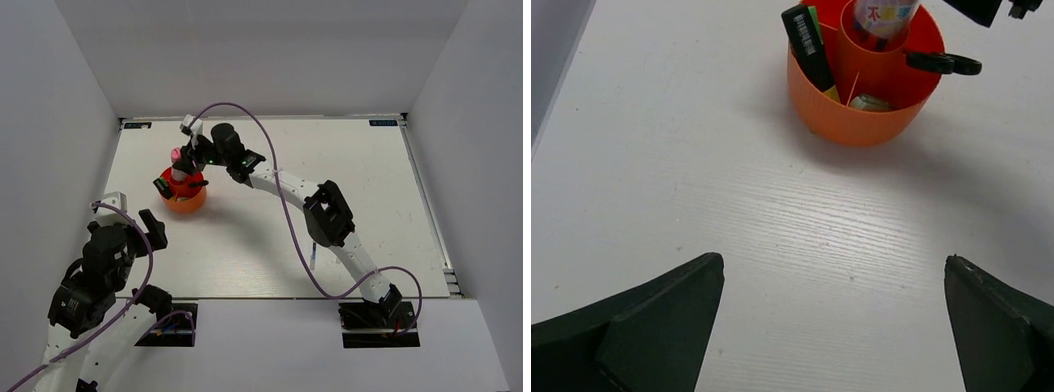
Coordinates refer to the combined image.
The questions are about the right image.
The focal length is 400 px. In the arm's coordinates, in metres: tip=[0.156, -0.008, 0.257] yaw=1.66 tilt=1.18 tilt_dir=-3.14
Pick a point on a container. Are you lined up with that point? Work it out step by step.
Container: at (859, 113)
Going straight down, the gripper lands at: (789, 307)
Error right in the picture ~ 0.045 m
Error up in the picture ~ 0.158 m
Picture right, in the arm's axes = (cos(yaw), sin(yaw)) = (cos(1.66), sin(1.66)) = (-0.089, 0.996)
Picture up, in the arm's axes = (-sin(yaw), cos(yaw)) = (-0.996, -0.089)
Move = error right * picture right + error up * picture up = 0.045 * (-0.089, 0.996) + 0.158 * (-0.996, -0.089) = (-0.161, 0.031) m
Goal = tip + move = (0.156, -0.008) + (-0.161, 0.031) = (-0.005, 0.023) m
Distance to move = sqrt((-0.161)**2 + 0.031**2) = 0.164 m
Lined up (within 0.02 m)? 0.164 >= 0.02, so no
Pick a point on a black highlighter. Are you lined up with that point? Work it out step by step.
Black highlighter: at (807, 39)
Going straight down, the gripper lands at: (789, 307)
Error right in the picture ~ -0.003 m
Error up in the picture ~ 0.214 m
Picture right, in the arm's axes = (cos(yaw), sin(yaw)) = (cos(1.66), sin(1.66)) = (-0.089, 0.996)
Picture up, in the arm's axes = (-sin(yaw), cos(yaw)) = (-0.996, -0.089)
Move = error right * picture right + error up * picture up = -0.003 * (-0.089, 0.996) + 0.214 * (-0.996, -0.089) = (-0.213, -0.022) m
Goal = tip + move = (0.156, -0.008) + (-0.213, -0.022) = (-0.057, -0.030) m
Distance to move = sqrt((-0.213)**2 + (-0.022)**2) = 0.214 m
Lined up (within 0.02 m)? 0.214 >= 0.02, so no
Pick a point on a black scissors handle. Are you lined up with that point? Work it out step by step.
Black scissors handle: at (945, 63)
Going straight down, the gripper lands at: (789, 307)
Error right in the picture ~ 0.110 m
Error up in the picture ~ 0.190 m
Picture right, in the arm's axes = (cos(yaw), sin(yaw)) = (cos(1.66), sin(1.66)) = (-0.089, 0.996)
Picture up, in the arm's axes = (-sin(yaw), cos(yaw)) = (-0.996, -0.089)
Move = error right * picture right + error up * picture up = 0.110 * (-0.089, 0.996) + 0.190 * (-0.996, -0.089) = (-0.199, 0.093) m
Goal = tip + move = (0.156, -0.008) + (-0.199, 0.093) = (-0.043, 0.085) m
Distance to move = sqrt((-0.199)**2 + 0.093**2) = 0.220 m
Lined up (within 0.02 m)? 0.220 >= 0.02, so no
